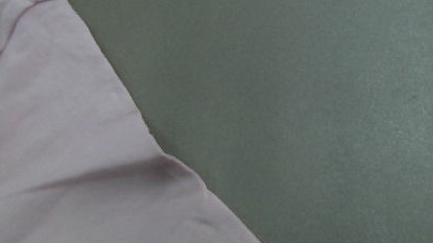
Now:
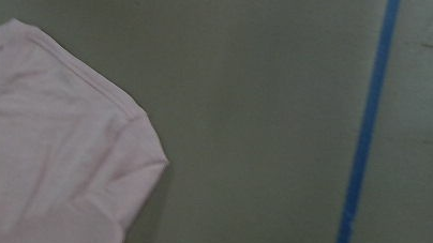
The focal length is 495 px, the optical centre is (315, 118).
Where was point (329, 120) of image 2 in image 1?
out of view
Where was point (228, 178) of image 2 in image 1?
[226, 75]
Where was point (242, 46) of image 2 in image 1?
out of view
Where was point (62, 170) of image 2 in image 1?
out of view
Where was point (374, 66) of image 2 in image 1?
out of view
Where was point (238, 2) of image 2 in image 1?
out of view
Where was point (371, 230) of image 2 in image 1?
out of view
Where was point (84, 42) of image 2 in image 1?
out of view
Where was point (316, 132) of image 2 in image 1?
out of view
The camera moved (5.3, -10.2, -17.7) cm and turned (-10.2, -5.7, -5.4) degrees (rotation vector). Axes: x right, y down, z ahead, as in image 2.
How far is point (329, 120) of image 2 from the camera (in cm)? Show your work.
Match in image 1: out of view, so can't triangulate
Depth ≈ 38.6 cm
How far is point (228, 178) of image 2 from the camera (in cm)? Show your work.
Match in image 1: (226, 75)
Lens distortion: small
Without the rotation = (226, 75) rotated by (10.2, 5.7, 5.4) degrees = (283, -21)
Shift in y = -21 - 178 = -199 px
Pixels from centre = -21 - 118 = -139 px
Depth = (focal length · move down - pixels from centre · move ahead) / shift = (495 · (-10.2) - (-139) · (-17.7)) / (-199) = (-5049 - 2460.3) / (-199) = -7509.3 / (-199) = 37.7 cm
